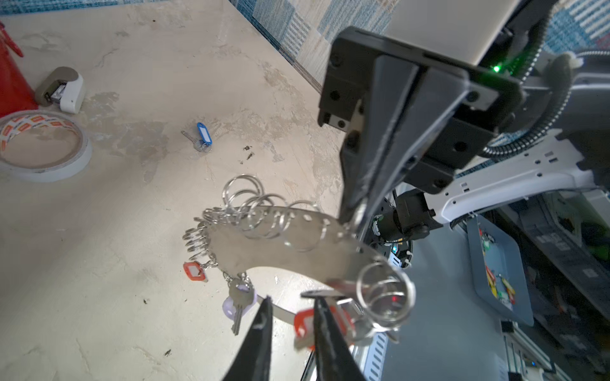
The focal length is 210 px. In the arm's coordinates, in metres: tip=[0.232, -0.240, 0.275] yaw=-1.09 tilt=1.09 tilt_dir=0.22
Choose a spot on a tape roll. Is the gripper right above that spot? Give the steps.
Tape roll: at (43, 145)
Spot straight below the gripper: (202, 321)
Gap right in the image ≈ -0.252 m
Gap up in the image ≈ 0.194 m
Image right, in the arm's axes = (cos(yaw), sin(yaw)) = (cos(-1.09), sin(-1.09)) = (0.462, -0.887)
Image up, in the arm's axes = (-sin(yaw), cos(yaw)) = (0.887, 0.462)
Move = gap right · image right + gap up · image up = -0.252 · (0.462, -0.887) + 0.194 · (0.887, 0.462) = (0.056, 0.313) m
New position = tip + move = (0.232, -0.240) + (0.056, 0.313) = (0.288, 0.073) m
Distance to move = √(0.056² + 0.313²) = 0.318 m
Lined up (within 0.02 m)? 0.318 ≥ 0.02, so no
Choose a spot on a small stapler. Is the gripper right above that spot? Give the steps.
Small stapler: at (63, 89)
Spot straight below the gripper: (202, 321)
Gap right in the image ≈ -0.259 m
Gap up in the image ≈ 0.275 m
Image right, in the arm's axes = (cos(yaw), sin(yaw)) = (cos(-1.09), sin(-1.09)) = (0.462, -0.887)
Image up, in the arm's axes = (-sin(yaw), cos(yaw)) = (0.887, 0.462)
Move = gap right · image right + gap up · image up = -0.259 · (0.462, -0.887) + 0.275 · (0.887, 0.462) = (0.124, 0.357) m
New position = tip + move = (0.232, -0.240) + (0.124, 0.357) = (0.356, 0.117) m
Distance to move = √(0.124² + 0.357²) = 0.378 m
Lined up (within 0.02 m)? 0.378 ≥ 0.02, so no
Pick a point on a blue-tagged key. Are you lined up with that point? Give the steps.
Blue-tagged key: at (204, 136)
Spot straight below the gripper: (202, 321)
Gap right in the image ≈ -0.059 m
Gap up in the image ≈ 0.285 m
Image right, in the arm's axes = (cos(yaw), sin(yaw)) = (cos(-1.09), sin(-1.09)) = (0.462, -0.887)
Image up, in the arm's axes = (-sin(yaw), cos(yaw)) = (0.887, 0.462)
Move = gap right · image right + gap up · image up = -0.059 · (0.462, -0.887) + 0.285 · (0.887, 0.462) = (0.226, 0.184) m
New position = tip + move = (0.232, -0.240) + (0.226, 0.184) = (0.458, -0.056) m
Distance to move = √(0.226² + 0.184²) = 0.291 m
Lined up (within 0.02 m)? 0.291 ≥ 0.02, so no
